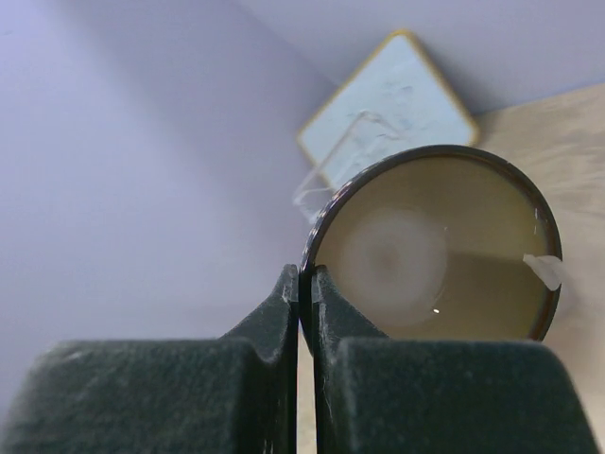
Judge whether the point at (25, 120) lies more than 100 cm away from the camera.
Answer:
no
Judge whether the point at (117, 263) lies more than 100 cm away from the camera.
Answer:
no
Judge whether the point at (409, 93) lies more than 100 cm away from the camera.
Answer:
no
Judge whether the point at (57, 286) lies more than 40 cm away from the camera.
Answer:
yes
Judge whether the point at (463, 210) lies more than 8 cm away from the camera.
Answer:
yes
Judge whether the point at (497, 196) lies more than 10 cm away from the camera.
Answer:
yes
